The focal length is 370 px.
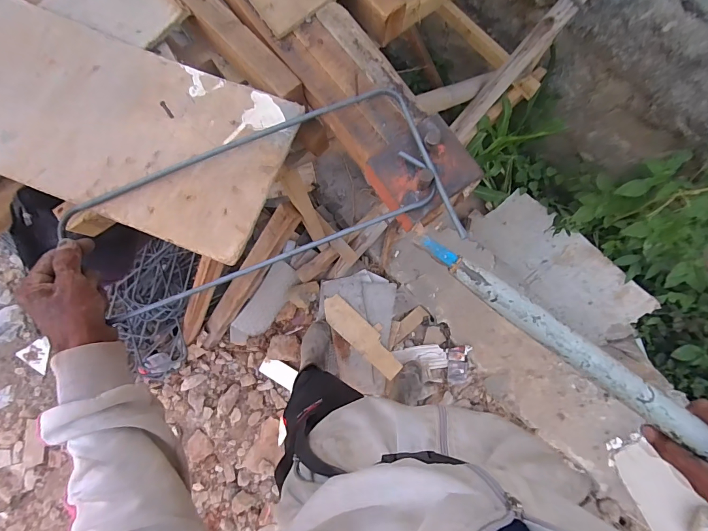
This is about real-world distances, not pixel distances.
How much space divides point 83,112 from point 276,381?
110.6 cm

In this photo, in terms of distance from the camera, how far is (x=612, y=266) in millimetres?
1587

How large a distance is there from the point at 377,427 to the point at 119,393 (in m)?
0.274

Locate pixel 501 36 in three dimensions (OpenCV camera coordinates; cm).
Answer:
(61.8, -95.6, 155.9)

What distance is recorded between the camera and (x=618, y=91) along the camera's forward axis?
4.321 ft

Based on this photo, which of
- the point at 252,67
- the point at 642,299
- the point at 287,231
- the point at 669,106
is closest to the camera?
the point at 252,67

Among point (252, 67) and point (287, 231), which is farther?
point (287, 231)

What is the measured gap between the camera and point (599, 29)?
1.230m

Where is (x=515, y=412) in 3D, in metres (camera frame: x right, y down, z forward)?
(0.564, 0.513, 1.301)

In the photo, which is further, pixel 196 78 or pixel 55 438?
pixel 196 78

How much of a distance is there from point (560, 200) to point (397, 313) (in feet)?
3.237

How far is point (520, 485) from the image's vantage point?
0.278m

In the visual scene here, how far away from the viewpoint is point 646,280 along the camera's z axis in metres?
1.612

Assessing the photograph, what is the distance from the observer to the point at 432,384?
4.413 ft

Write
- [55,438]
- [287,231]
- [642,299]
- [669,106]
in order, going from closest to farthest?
[55,438] → [287,231] → [669,106] → [642,299]

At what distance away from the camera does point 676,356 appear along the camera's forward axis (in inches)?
62.14

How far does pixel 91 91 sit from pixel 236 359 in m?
1.093

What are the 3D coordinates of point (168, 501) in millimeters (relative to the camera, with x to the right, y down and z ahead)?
(-168, 214, 338)

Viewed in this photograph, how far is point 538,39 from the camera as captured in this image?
96.8 cm

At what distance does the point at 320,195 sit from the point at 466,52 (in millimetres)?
1047

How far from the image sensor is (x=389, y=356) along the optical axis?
1.340 metres

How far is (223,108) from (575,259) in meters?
1.653

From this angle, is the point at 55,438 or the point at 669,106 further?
the point at 669,106
